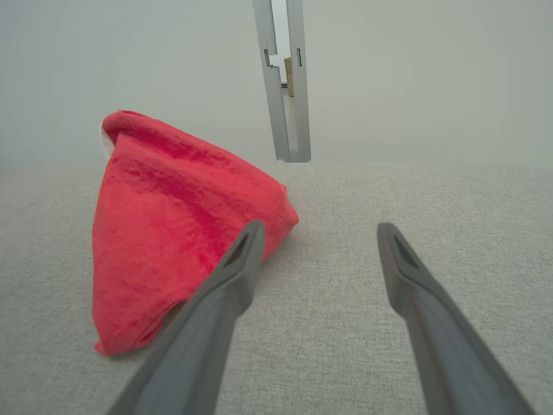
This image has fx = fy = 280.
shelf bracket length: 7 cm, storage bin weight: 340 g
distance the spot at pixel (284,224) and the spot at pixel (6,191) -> Approx. 47.8 centimetres
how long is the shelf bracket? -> 7 cm
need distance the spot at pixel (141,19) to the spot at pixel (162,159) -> Approx. 59.7 centimetres
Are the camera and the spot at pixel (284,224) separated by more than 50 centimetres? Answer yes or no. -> No
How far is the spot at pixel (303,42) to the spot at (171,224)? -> Approx. 54.2 centimetres
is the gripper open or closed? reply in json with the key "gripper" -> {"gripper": "open"}
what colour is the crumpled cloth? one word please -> red
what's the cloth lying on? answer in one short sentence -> the cloth is lying on a pale grey surface.
